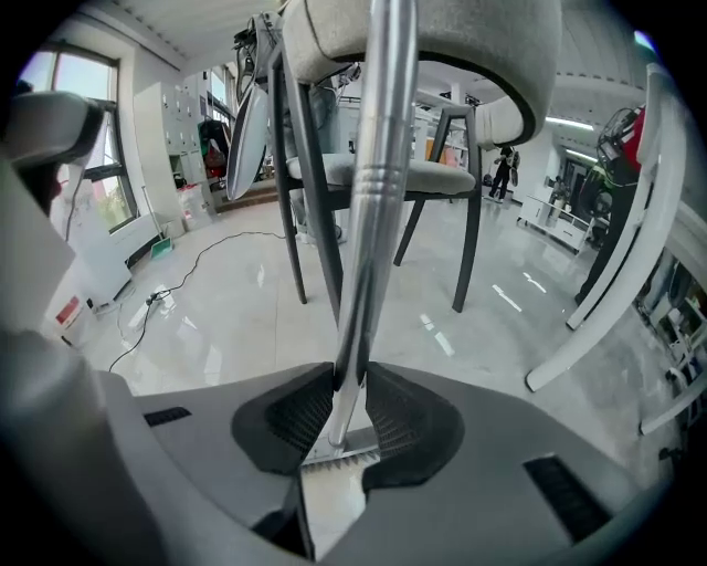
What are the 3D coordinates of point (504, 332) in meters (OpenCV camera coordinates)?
(0.534, 0.188, 0.450)

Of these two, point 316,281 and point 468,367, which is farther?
point 316,281

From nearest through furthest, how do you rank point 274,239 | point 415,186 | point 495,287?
1. point 415,186
2. point 495,287
3. point 274,239

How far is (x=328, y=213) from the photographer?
0.18 m

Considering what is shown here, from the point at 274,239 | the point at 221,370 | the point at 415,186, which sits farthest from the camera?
the point at 274,239

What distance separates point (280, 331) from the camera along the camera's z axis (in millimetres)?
487

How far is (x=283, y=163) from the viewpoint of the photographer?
25.2 cm

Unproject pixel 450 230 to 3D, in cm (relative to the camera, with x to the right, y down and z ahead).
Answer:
(78.7, -38.9, 120.1)

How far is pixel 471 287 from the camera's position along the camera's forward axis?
0.64 meters

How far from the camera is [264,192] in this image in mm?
2232

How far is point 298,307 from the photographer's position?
56.7 centimetres

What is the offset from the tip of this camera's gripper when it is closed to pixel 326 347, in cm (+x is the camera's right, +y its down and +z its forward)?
(-6.6, 14.1, 34.0)

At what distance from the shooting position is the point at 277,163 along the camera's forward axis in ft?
0.81

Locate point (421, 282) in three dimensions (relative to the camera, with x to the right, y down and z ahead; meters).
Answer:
(0.293, 0.016, 0.675)

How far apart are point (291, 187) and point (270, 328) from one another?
16.57 inches

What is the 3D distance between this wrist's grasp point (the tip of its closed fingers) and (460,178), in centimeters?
31.4

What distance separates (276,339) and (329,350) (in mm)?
167

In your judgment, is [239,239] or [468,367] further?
[239,239]

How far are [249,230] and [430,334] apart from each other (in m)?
1.47

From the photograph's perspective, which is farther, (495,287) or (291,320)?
(495,287)

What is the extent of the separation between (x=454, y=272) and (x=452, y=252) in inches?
8.87

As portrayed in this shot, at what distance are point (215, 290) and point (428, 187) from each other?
866mm

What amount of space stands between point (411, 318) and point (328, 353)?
28.5 centimetres

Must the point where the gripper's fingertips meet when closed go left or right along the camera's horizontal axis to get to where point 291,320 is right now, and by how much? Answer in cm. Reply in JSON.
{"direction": "left", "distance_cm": 19.5}

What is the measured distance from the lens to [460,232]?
1.17 metres

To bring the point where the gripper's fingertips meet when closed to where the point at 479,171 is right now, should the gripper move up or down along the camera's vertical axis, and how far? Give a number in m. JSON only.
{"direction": "up", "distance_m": 0.335}

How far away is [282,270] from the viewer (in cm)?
75.4
